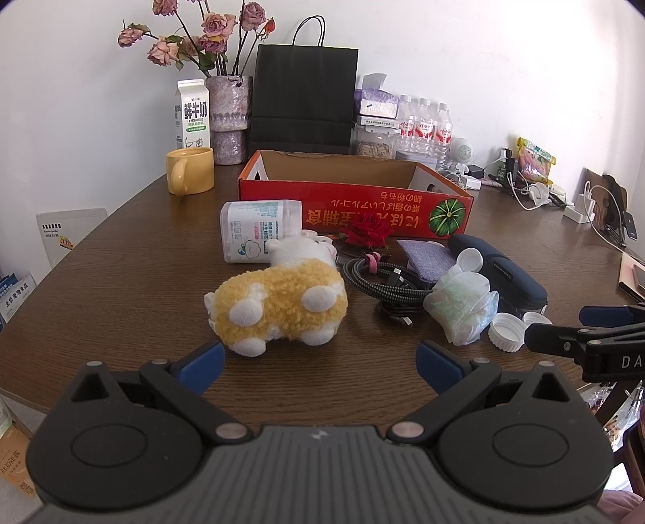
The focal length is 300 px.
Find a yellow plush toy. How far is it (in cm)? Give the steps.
Location: (278, 300)
Endpoints: (206, 308), (343, 283)
Size in the image = √((343 - 206)² + (308 - 283)²) = 139 px
Physical size ≈ 10.1 cm
Distance = focal length · physical size / size in the image = 300 · 10.1 / 139 = 21.8 cm
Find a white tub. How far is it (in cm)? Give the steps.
Location: (260, 230)
Endpoints: (220, 233), (301, 230)
Size in the image = √((301 - 220)² + (233 - 230)²) = 81 px
Physical size ≈ 8.3 cm
Distance = focal length · physical size / size in the image = 300 · 8.3 / 81 = 30.7 cm
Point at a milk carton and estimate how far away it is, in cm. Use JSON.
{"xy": [192, 115], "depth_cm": 59.9}
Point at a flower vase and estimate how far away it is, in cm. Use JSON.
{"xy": [229, 117], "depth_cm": 65.6}
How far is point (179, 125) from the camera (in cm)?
61.0
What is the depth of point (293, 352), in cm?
22.4
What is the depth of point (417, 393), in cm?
19.6
